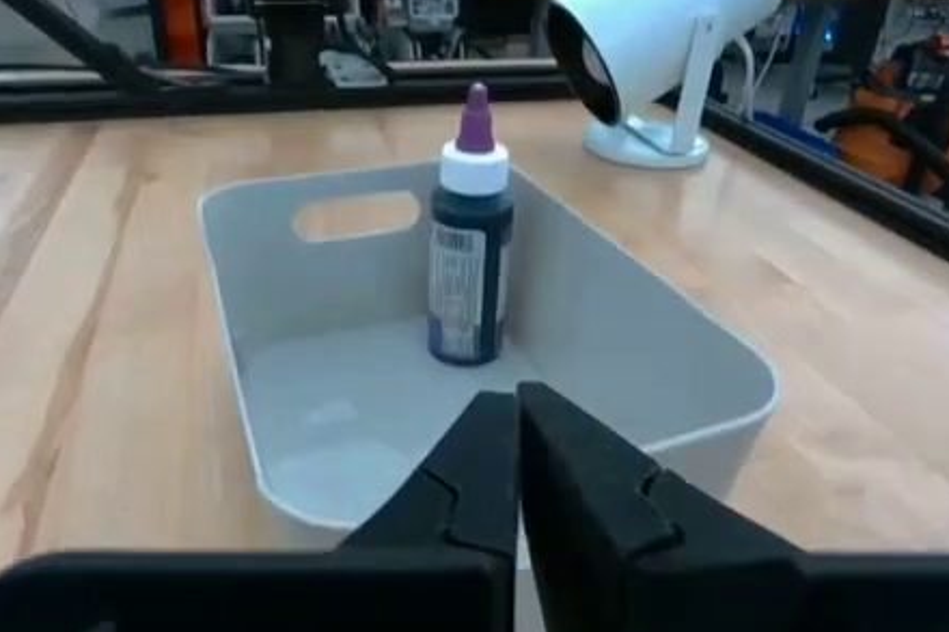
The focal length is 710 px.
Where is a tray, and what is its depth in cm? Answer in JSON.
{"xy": [350, 402], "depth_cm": 29.5}
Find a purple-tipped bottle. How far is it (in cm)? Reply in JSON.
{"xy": [471, 201], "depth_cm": 27.8}
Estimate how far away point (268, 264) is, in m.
0.30
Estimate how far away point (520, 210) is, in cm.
30.9
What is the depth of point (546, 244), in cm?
29.4
